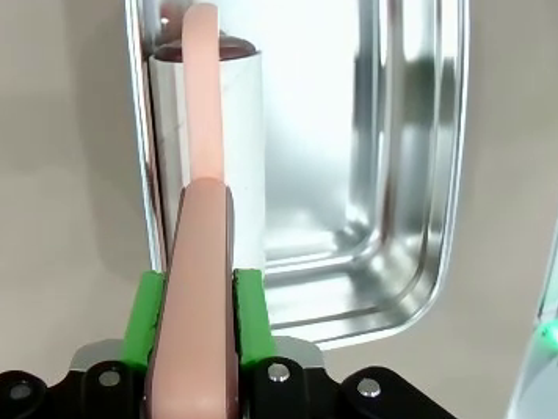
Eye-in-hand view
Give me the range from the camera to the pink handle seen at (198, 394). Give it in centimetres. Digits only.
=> 10.6
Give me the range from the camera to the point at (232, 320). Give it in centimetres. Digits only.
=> 12.9
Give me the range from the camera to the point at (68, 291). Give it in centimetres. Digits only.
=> 27.1
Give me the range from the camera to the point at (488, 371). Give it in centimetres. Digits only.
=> 37.4
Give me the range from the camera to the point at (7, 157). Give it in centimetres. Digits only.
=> 23.6
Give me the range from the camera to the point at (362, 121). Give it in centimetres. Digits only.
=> 27.2
